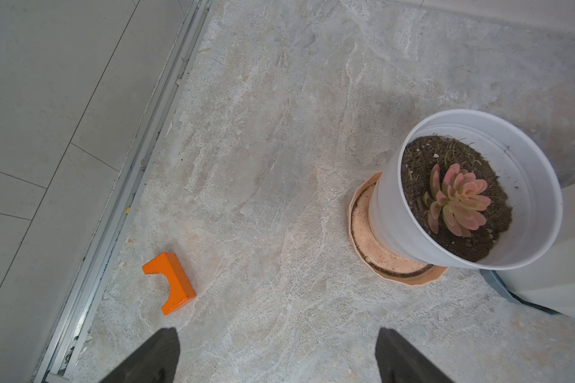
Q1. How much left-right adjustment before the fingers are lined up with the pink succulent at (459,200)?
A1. 0.163 m right

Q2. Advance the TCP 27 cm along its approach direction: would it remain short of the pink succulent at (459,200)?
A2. no

